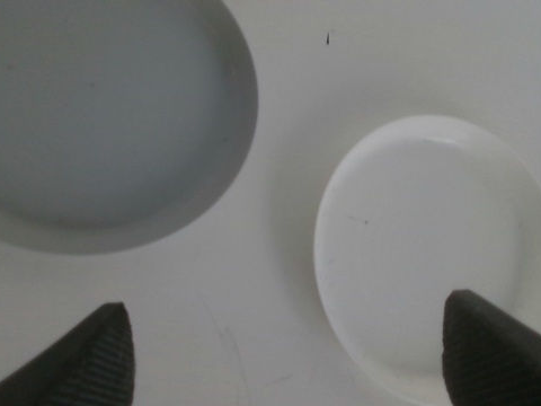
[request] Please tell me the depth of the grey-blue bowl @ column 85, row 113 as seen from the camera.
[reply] It's about 11.3 in away.
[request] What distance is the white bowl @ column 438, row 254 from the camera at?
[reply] Roughly 13.6 in.
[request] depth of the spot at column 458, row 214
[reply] Roughly 14.1 in.
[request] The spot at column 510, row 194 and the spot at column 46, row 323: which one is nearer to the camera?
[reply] That's the spot at column 46, row 323.
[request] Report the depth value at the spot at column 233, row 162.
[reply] Its depth is about 12.2 in.
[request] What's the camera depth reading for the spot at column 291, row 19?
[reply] It's about 13.6 in away.
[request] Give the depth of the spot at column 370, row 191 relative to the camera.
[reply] 13.3 in or so.
